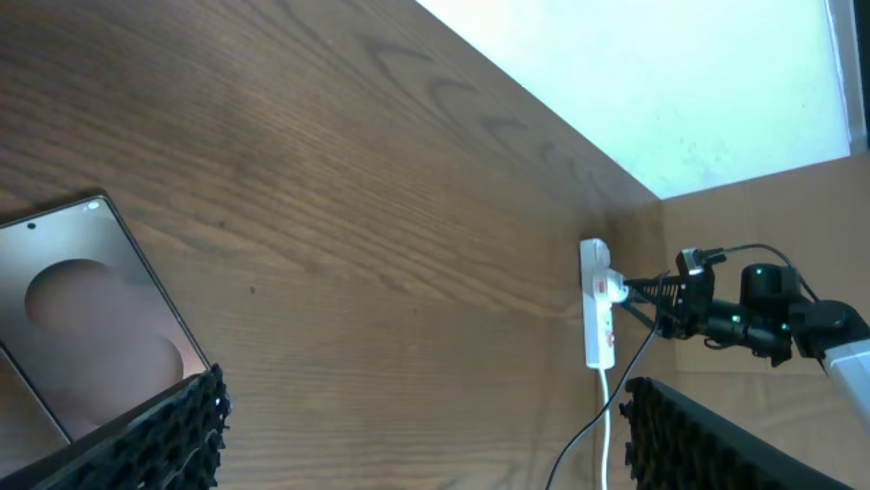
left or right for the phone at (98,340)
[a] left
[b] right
[a] left
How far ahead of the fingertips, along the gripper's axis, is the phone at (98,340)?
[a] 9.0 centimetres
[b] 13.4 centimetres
[b] 13.4 centimetres
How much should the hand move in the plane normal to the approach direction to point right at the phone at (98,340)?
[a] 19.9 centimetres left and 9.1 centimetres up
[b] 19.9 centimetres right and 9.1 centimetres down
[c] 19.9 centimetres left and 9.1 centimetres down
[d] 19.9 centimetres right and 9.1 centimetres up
[c] 19.9 centimetres left and 9.1 centimetres down
